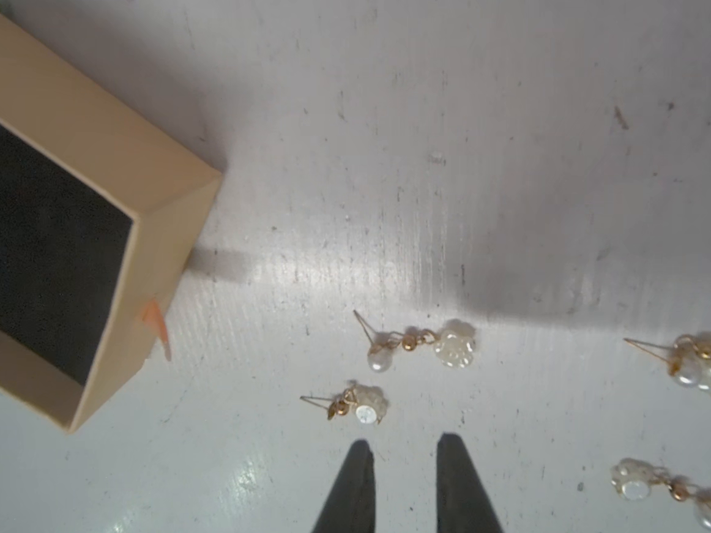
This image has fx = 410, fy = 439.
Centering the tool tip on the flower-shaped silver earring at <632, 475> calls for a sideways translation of 0.076 m right.
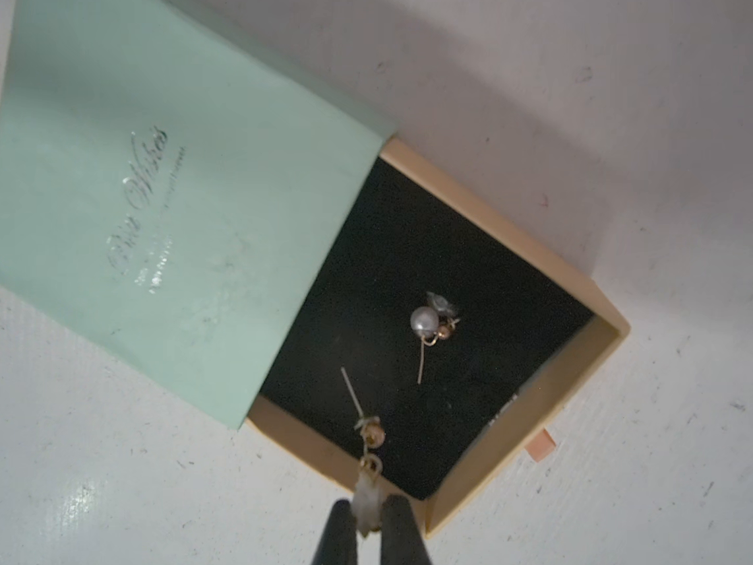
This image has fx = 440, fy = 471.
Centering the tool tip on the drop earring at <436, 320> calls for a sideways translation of 0.028 m right.
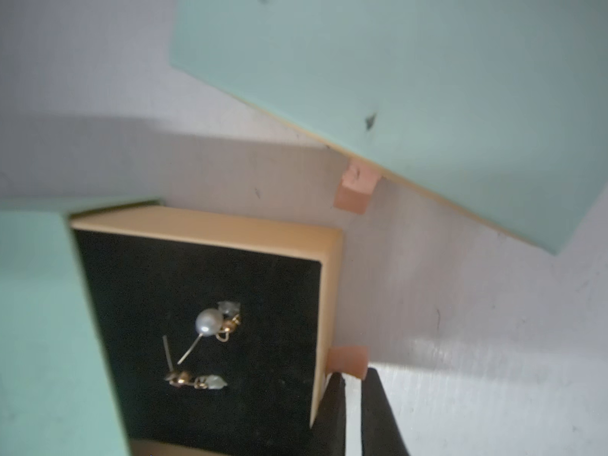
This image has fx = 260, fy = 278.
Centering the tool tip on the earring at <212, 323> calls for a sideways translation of 0.048 m left.
